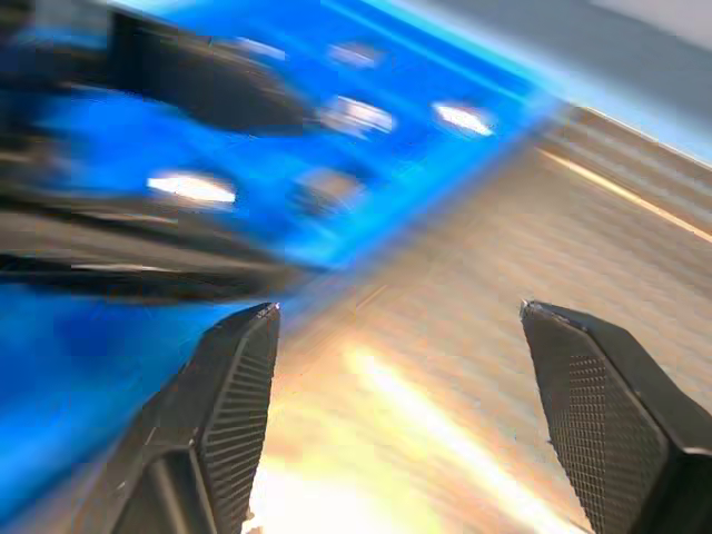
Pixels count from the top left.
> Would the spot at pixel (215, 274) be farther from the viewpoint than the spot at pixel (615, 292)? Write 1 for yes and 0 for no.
0
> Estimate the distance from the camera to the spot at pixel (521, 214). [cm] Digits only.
26.8
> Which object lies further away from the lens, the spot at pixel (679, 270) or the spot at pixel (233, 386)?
spot at pixel (679, 270)
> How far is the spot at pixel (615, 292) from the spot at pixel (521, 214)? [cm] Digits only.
6.8
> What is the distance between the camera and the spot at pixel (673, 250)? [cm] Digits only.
26.2
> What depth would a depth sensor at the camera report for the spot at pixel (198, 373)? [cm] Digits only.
7.0
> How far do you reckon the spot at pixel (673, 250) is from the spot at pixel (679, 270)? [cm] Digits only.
1.5
